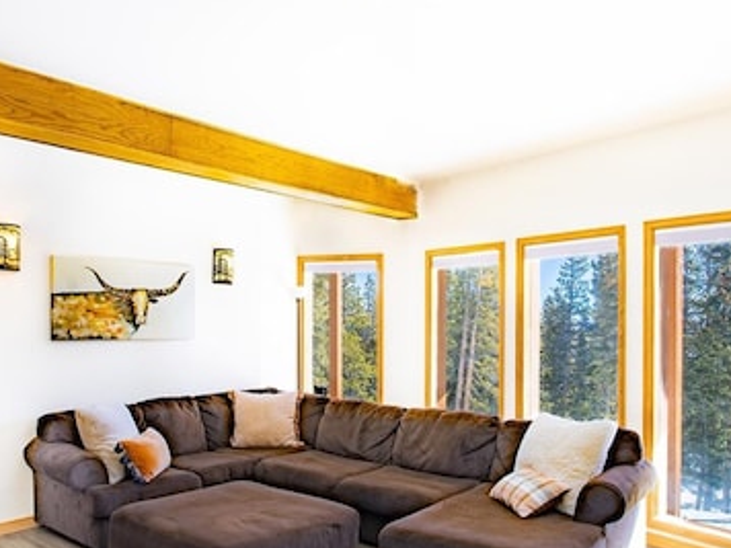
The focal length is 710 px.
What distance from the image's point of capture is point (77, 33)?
2943 millimetres

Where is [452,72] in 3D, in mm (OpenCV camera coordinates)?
(441, -1016, 3495)

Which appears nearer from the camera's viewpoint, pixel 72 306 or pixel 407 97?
pixel 407 97

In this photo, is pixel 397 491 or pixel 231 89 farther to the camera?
pixel 397 491

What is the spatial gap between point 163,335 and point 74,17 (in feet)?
11.3

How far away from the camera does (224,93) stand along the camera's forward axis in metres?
3.74

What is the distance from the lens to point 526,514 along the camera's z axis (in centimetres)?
375

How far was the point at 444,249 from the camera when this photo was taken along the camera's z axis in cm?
595

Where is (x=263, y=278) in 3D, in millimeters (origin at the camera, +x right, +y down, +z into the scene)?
(-959, 28, 6756)

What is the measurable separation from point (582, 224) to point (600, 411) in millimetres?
1303

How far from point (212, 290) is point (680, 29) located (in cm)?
444

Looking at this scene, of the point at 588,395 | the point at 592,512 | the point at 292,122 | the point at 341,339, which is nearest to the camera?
the point at 592,512

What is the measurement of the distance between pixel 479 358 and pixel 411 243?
1.17 meters

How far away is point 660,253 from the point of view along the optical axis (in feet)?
15.2

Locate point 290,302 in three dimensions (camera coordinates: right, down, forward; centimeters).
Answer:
(-74, 27, 708)

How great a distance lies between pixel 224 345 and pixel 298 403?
0.92 m

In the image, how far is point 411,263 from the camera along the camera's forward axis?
20.4 feet

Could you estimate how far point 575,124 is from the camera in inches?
175

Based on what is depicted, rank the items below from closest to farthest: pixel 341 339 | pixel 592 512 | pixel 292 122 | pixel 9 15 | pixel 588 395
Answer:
pixel 9 15 → pixel 592 512 → pixel 292 122 → pixel 588 395 → pixel 341 339

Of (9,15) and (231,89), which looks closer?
(9,15)

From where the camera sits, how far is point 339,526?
3857 mm

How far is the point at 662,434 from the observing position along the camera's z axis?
4.64m

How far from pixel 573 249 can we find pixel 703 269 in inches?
36.4
